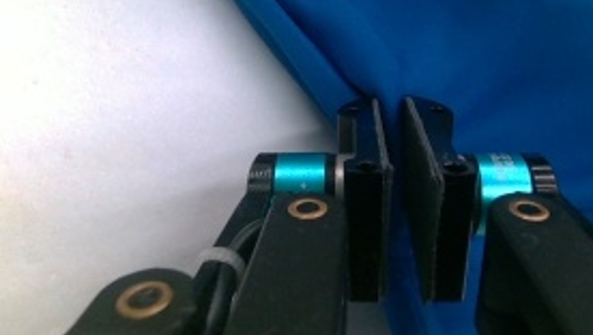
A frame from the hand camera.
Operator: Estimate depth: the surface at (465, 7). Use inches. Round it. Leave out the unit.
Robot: 5
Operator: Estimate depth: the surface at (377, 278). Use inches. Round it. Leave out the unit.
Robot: 3
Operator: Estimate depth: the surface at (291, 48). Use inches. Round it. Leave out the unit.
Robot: 4
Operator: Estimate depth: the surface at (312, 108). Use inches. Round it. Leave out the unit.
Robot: 4
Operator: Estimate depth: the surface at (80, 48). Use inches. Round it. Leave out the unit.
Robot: 5
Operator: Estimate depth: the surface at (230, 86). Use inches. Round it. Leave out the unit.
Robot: 5
